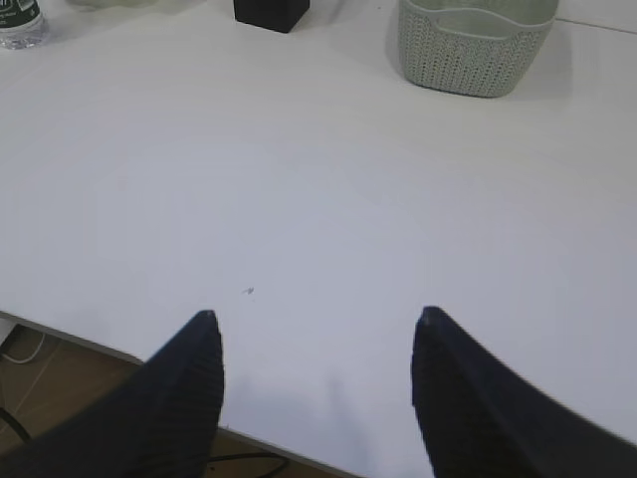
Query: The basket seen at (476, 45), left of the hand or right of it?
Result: Right.
